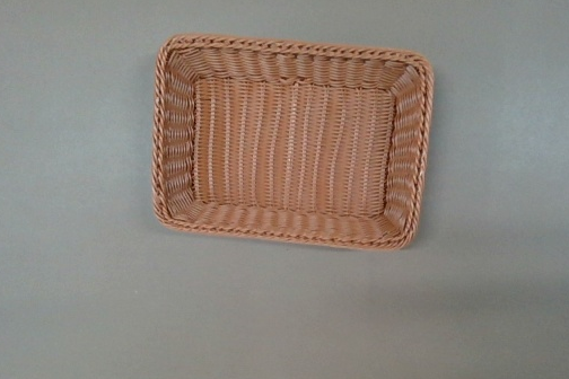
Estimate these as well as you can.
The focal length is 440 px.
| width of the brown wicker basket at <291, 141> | 34.4 cm. |
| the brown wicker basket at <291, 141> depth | 60.5 cm. |
